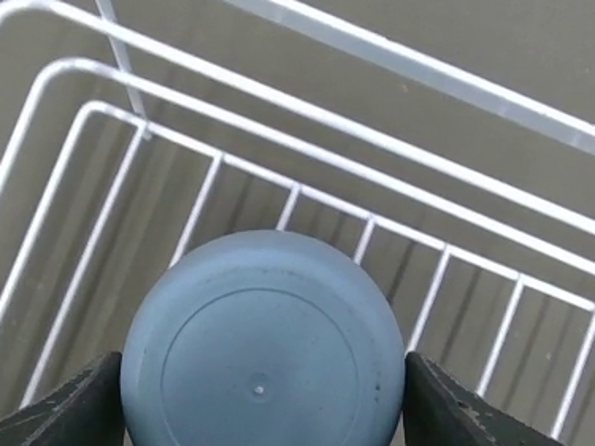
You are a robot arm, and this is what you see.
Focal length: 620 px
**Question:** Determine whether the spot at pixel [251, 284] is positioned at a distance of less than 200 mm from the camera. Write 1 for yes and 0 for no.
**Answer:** 1

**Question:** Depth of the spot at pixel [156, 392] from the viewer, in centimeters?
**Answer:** Approx. 11.7 cm.

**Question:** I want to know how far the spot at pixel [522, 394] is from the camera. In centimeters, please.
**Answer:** Approx. 24.5 cm.

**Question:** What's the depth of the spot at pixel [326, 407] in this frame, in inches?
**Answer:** Approx. 4.6 in.

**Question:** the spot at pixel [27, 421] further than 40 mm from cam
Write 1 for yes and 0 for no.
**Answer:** 1

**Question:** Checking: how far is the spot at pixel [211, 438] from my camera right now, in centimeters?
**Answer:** Approx. 11.7 cm.

